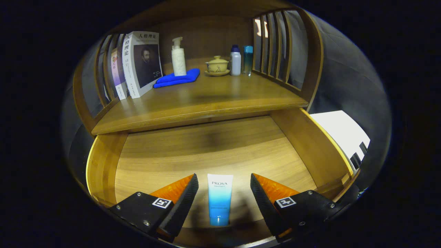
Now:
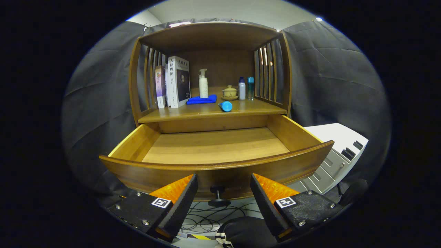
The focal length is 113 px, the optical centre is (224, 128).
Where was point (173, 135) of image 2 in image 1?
[142, 136]
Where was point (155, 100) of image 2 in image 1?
[113, 91]
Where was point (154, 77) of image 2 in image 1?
[110, 62]
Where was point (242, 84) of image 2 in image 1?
[236, 54]
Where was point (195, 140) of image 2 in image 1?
[169, 144]
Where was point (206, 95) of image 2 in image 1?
[182, 72]
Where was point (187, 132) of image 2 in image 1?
[159, 129]
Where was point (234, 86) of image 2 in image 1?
[223, 57]
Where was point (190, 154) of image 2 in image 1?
[165, 173]
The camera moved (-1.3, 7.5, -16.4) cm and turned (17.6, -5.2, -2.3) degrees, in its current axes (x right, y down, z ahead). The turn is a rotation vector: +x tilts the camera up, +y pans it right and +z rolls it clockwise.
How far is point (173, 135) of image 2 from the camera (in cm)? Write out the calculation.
Same point in image 1: (142, 136)
Lens distortion: too large to triangulate
Depth ≈ 45.5 cm
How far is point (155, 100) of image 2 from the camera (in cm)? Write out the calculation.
Same point in image 1: (113, 91)
Lens distortion: too large to triangulate
Depth ≈ 44.2 cm
